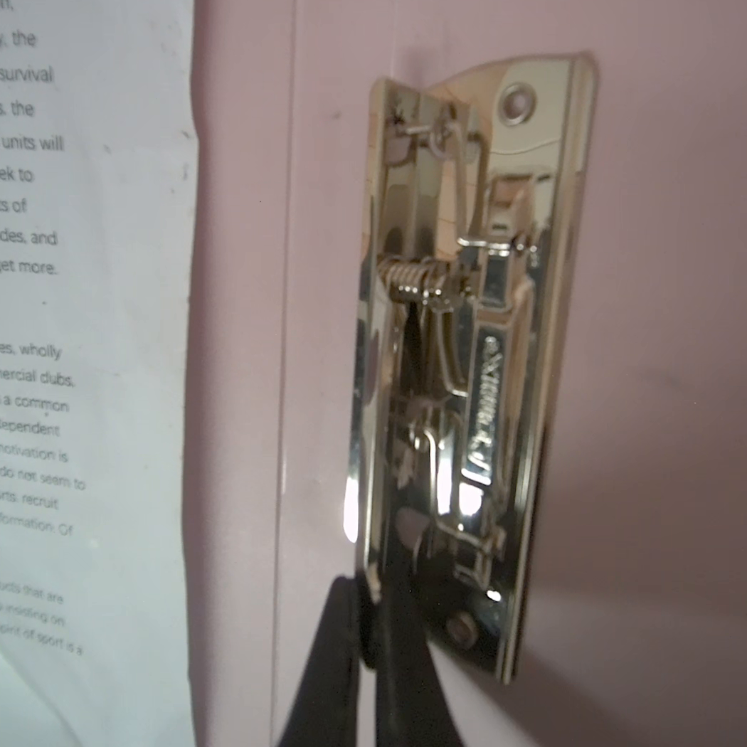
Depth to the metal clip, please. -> 8.0 cm.
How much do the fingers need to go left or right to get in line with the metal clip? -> 2.1 cm to the right.
